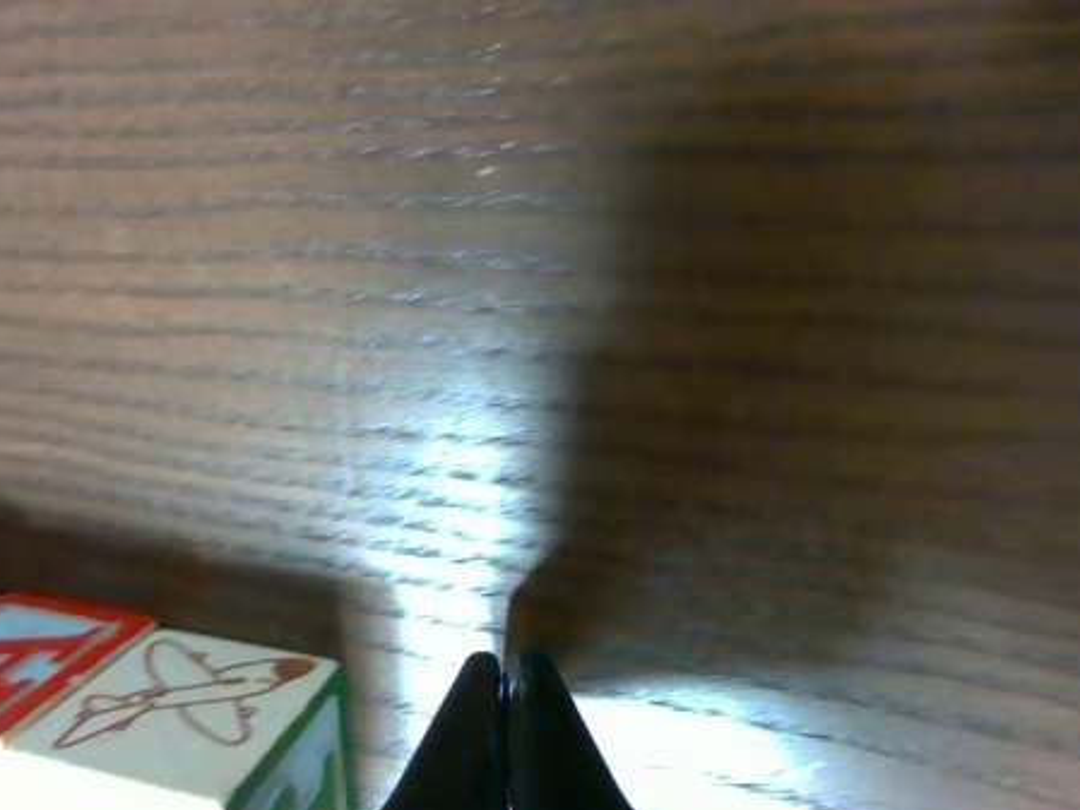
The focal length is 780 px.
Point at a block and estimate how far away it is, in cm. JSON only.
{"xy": [188, 760], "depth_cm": 8.8}
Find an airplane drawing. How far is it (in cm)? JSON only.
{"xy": [198, 688], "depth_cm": 10.1}
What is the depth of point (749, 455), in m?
0.086
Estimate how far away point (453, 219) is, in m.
0.087
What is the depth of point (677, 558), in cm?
9.1
